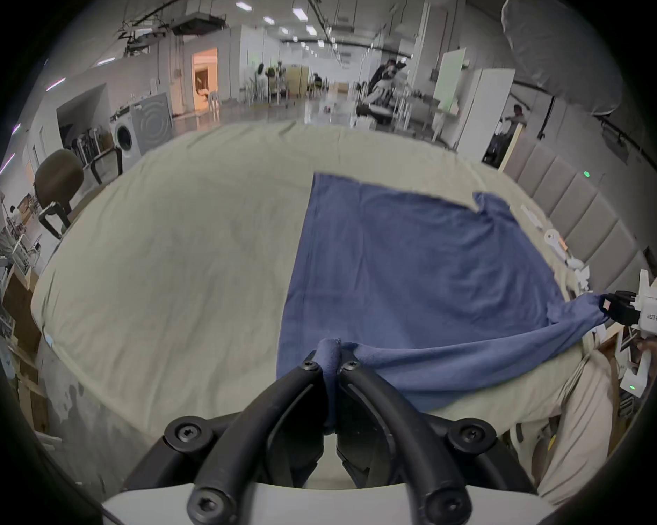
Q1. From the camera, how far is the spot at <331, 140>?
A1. 24.3 inches

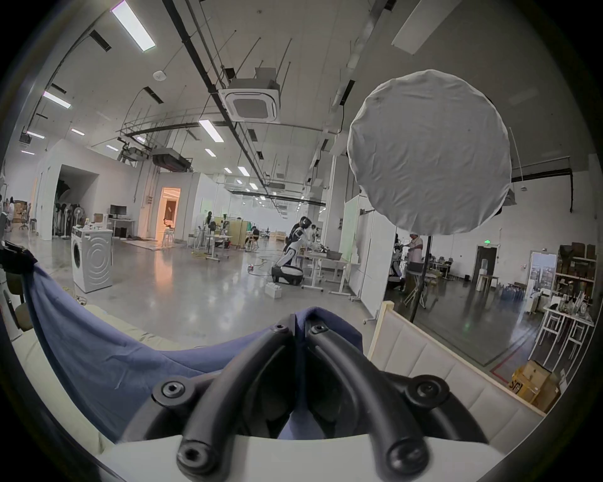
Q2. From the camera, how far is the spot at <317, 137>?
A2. 225.3 inches

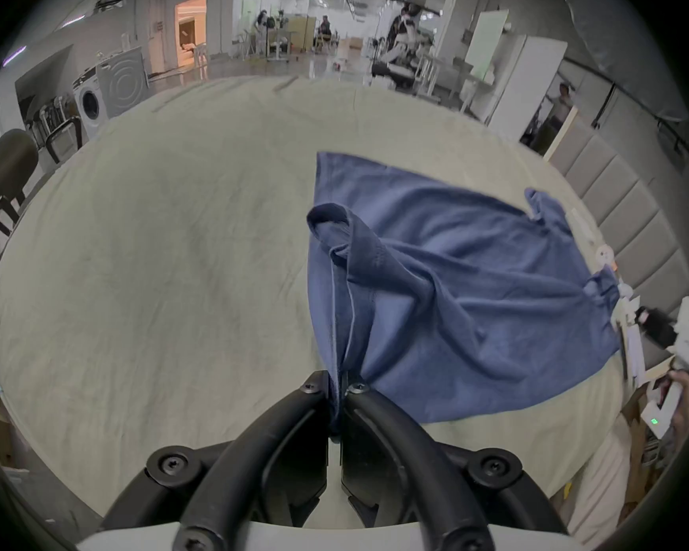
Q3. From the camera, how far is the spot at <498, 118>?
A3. 84.5 inches

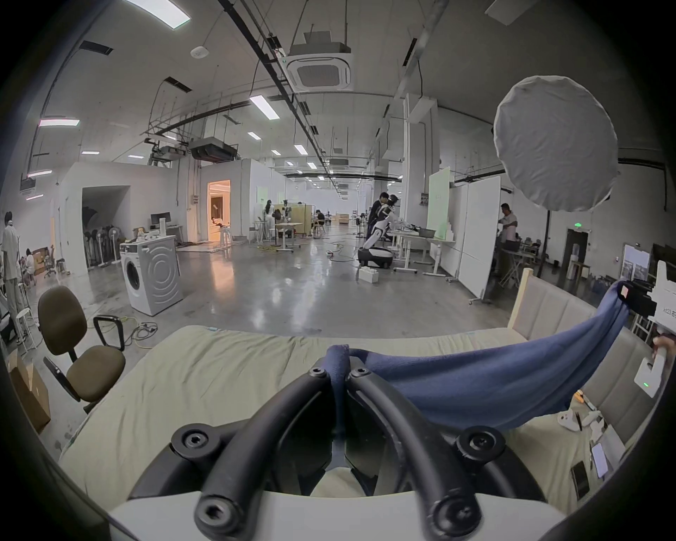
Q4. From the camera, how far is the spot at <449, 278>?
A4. 129.4 inches

